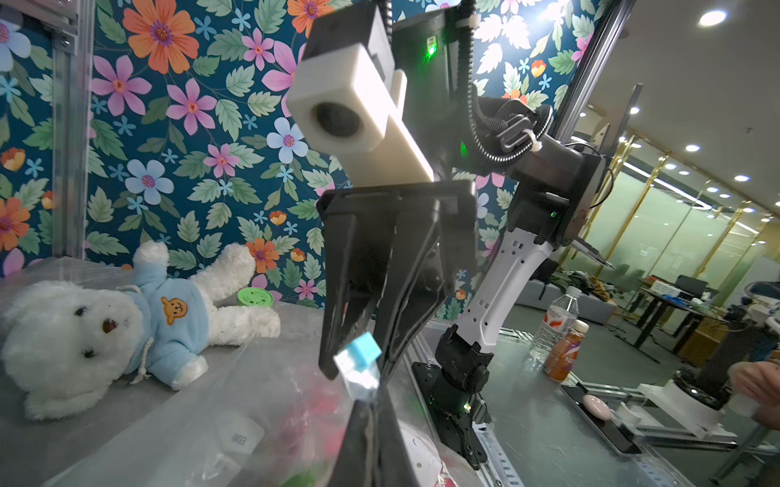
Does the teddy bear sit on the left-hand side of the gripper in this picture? Yes
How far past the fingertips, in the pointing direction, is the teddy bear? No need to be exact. 7 inches
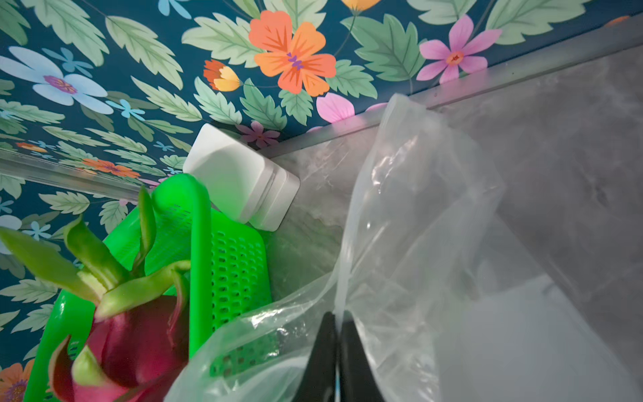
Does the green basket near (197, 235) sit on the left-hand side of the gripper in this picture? Yes
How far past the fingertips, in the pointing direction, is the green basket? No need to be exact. 3 inches
